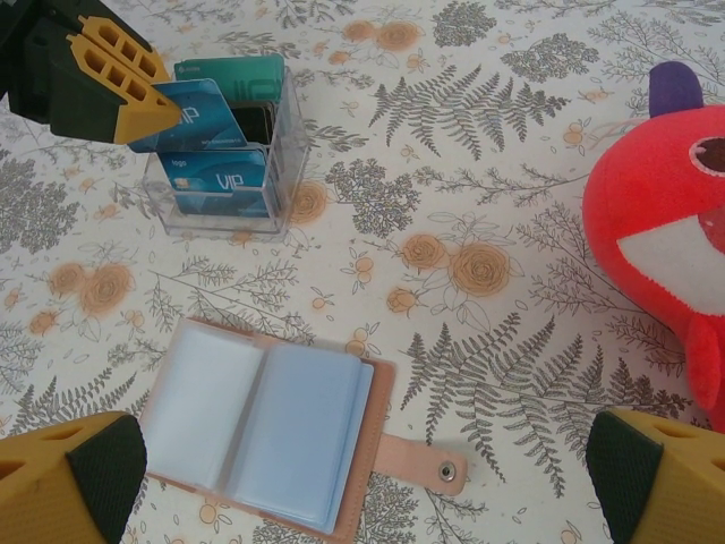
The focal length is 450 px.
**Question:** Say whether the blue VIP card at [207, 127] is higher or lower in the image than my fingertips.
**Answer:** higher

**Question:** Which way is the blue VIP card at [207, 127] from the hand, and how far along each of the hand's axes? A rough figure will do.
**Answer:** left 10 cm, up 3 cm, forward 23 cm

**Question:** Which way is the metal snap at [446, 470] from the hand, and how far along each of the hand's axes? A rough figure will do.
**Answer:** right 4 cm, down 13 cm, forward 10 cm

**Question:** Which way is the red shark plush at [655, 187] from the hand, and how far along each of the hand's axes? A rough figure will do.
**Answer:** right 14 cm, up 2 cm, forward 13 cm

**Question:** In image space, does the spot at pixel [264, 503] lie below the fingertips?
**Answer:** yes

